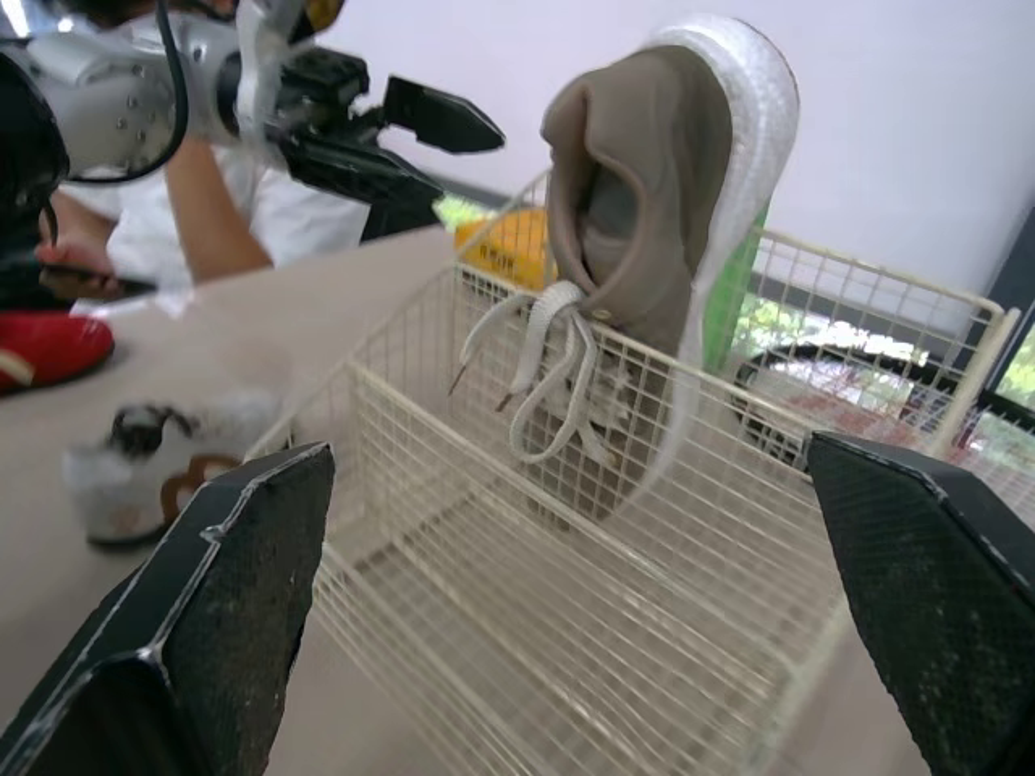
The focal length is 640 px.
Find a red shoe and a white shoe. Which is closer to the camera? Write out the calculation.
Red shoe: at (41, 354), depth ≈ 50.6 cm
White shoe: at (131, 484), depth ≈ 36.4 cm
Compare the depths: 36.4 < 50.6
Closer to the camera: white shoe
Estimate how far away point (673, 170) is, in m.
0.235
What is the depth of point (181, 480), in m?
0.379
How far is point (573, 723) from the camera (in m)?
0.306
